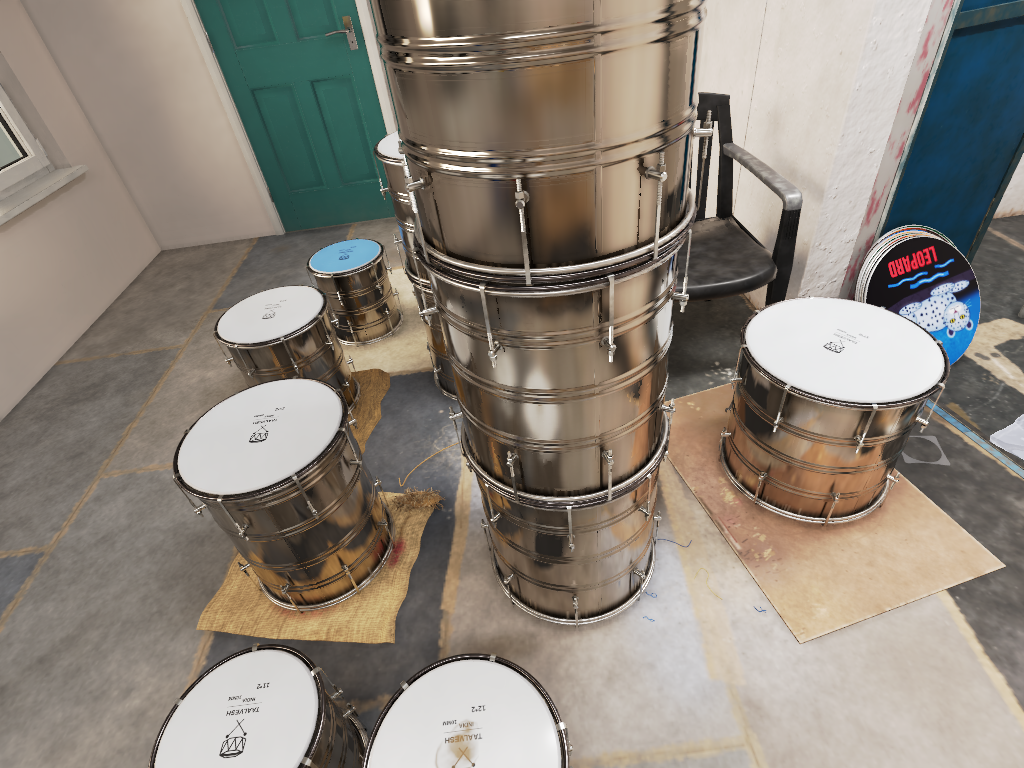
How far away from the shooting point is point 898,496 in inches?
59.50

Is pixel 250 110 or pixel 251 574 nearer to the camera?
pixel 251 574

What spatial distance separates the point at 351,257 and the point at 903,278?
2.034m

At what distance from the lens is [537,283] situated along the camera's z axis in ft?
2.411

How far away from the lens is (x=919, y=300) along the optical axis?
1843mm

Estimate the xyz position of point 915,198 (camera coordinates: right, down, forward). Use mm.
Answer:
(1369, -629, 1845)

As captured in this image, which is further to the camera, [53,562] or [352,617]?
[53,562]

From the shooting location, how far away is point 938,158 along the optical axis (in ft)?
5.811

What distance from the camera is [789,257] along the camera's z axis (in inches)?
67.78

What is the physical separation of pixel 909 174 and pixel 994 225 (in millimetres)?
1294

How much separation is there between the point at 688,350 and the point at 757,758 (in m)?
1.366

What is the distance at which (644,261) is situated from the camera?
29.78 inches

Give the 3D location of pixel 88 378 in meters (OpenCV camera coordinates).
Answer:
(-1.893, -0.025, 2.430)

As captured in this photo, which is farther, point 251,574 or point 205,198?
point 205,198

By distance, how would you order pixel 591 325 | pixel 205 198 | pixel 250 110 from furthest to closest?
pixel 205 198
pixel 250 110
pixel 591 325

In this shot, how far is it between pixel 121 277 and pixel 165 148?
77.9 centimetres

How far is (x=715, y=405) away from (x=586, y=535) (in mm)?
952

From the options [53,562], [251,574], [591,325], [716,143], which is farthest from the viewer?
[716,143]

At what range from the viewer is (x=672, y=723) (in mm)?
1156

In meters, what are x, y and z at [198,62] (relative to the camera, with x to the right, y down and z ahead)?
(-1.649, -1.691, 2.860)

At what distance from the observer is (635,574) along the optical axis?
131.6 cm

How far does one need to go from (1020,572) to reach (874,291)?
35.76 inches

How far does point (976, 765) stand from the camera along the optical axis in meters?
1.047
